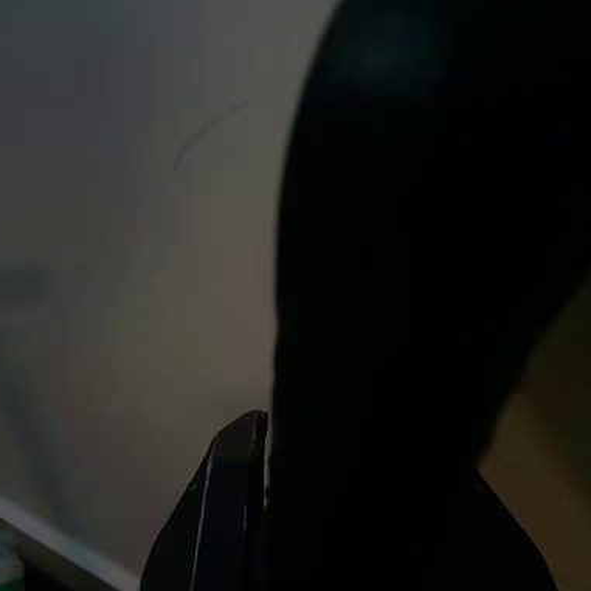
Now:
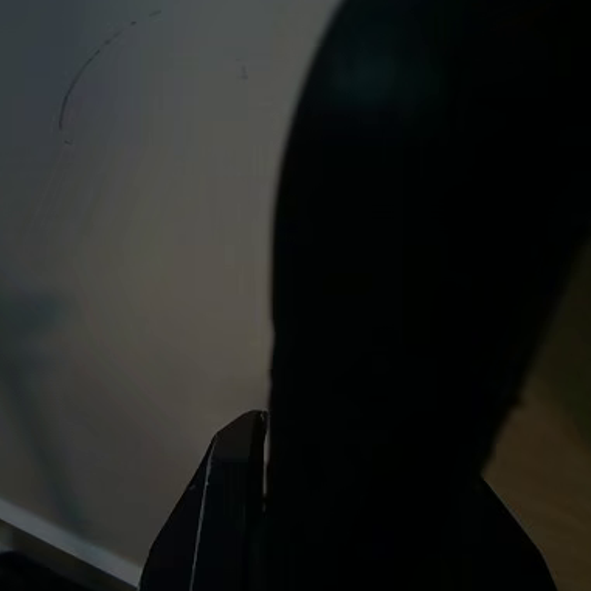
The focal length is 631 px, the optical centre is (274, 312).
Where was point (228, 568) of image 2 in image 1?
on the gripper
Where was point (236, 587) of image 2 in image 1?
on the gripper
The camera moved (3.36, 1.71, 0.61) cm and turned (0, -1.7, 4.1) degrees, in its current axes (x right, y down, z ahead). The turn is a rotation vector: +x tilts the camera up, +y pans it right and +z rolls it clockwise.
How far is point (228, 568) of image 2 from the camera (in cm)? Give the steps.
In image 1: it moves with the camera, so can't triangulate
Depth by eye: about 7.2 cm
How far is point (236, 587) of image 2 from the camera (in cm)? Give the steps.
In image 1: it moves with the camera, so can't triangulate
Depth by eye: about 7.0 cm
